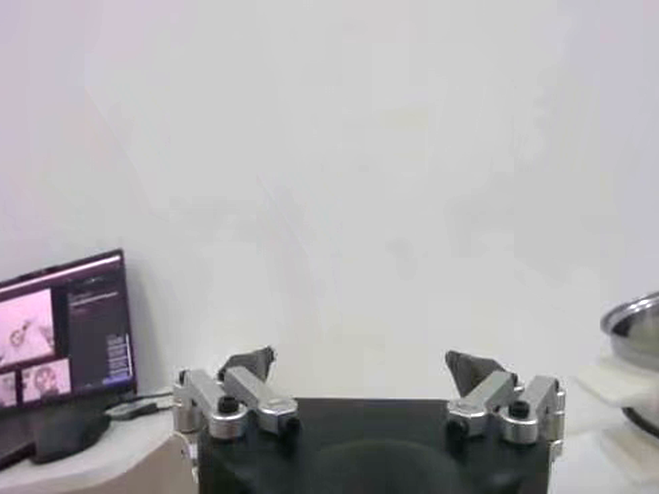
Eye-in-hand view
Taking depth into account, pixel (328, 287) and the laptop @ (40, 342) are fifty-three centimetres apart.
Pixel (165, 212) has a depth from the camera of eighty centimetres.
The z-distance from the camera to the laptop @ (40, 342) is eighty centimetres.
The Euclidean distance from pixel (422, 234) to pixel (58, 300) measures sixty-five centimetres.
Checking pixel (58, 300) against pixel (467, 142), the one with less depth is pixel (467, 142).
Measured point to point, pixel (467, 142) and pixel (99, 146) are sixty-seven centimetres apart.
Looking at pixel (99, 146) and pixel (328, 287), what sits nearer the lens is pixel (328, 287).
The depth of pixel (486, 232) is sixty-eight centimetres.
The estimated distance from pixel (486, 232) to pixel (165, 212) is fifty-five centimetres.
